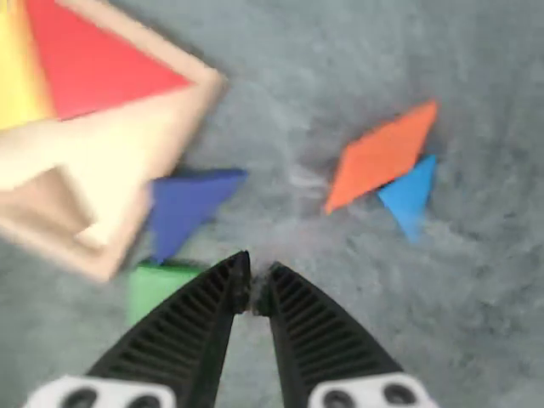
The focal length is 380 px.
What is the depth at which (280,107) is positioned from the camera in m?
0.202

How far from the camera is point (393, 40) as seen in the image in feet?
0.646

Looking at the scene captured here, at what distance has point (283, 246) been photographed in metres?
0.216

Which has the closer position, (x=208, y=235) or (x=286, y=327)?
(x=286, y=327)

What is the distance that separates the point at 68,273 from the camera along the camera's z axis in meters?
0.219

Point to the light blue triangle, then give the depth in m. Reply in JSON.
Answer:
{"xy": [409, 195], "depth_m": 0.206}

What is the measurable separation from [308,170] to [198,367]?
5.51 inches

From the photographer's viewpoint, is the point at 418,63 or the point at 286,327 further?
the point at 418,63

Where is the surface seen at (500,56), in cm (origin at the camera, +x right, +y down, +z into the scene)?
(11.4, -7.6, 19.9)

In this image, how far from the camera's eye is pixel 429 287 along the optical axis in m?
0.220

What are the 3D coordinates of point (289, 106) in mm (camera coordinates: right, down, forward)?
(5, -51, 202)

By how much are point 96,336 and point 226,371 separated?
3.12 inches

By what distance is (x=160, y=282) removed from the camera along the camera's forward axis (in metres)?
0.212

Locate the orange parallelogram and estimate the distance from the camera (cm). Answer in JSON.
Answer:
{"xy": [380, 155], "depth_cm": 19.9}

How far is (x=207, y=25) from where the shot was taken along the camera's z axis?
0.194 meters

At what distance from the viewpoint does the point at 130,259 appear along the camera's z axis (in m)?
0.217

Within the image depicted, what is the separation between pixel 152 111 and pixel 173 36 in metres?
0.040

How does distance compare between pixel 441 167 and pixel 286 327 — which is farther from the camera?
pixel 441 167

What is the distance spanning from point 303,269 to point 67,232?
132 mm
